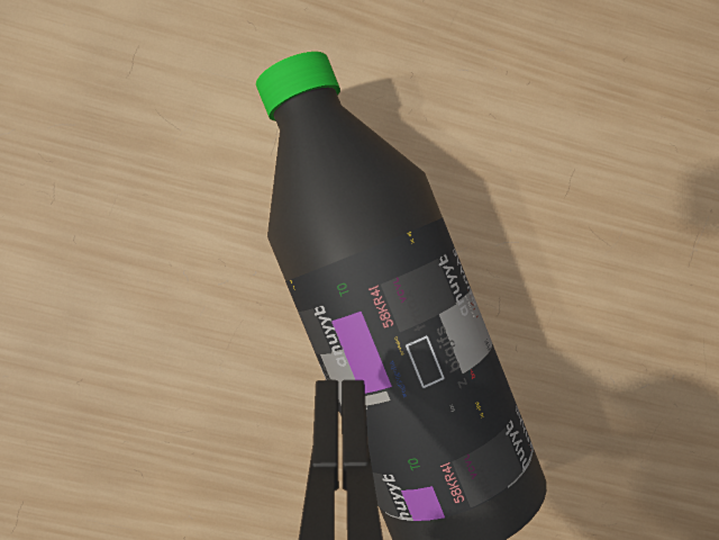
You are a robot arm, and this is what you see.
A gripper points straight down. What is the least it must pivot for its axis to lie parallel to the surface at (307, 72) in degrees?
75
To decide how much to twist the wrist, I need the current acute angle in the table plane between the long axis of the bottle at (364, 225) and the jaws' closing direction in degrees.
68
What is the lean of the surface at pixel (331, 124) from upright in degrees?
57
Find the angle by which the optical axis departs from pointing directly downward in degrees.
5
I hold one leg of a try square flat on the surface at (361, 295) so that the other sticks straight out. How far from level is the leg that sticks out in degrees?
74
